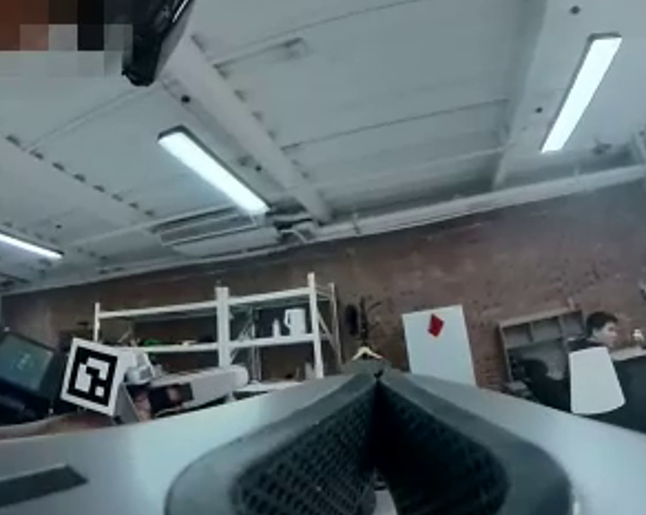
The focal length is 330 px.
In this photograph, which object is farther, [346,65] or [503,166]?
[503,166]

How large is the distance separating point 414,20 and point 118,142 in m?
2.362

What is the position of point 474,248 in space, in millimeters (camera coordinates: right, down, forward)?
(1641, -72, 3388)

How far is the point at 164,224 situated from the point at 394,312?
9.071 feet

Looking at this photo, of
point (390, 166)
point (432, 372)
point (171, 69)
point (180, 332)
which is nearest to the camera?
point (171, 69)

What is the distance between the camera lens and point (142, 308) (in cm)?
463.8

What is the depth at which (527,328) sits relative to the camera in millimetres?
2953

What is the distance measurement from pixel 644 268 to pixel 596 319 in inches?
62.55

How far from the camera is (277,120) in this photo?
7.662 ft

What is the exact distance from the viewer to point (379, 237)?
377.1 centimetres

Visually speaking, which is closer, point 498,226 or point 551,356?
point 551,356

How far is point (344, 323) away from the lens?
3648 millimetres

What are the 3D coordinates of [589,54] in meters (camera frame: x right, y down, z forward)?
(1.413, -1.076, 1.237)

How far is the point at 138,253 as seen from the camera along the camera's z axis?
466.7 cm

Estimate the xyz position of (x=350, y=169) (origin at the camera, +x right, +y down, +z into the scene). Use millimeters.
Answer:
(253, -837, 3075)

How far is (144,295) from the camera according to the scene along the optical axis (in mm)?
4672

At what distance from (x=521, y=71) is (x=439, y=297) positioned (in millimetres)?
2353

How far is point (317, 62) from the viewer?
1.812 metres

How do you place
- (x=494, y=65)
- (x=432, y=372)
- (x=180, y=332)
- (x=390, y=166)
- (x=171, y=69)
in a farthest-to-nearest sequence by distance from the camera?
(x=180, y=332)
(x=390, y=166)
(x=432, y=372)
(x=494, y=65)
(x=171, y=69)

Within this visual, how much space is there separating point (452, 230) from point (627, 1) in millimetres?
2702

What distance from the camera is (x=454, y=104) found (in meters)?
2.197

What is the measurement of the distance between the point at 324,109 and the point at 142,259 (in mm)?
3775

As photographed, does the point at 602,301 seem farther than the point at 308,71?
Yes
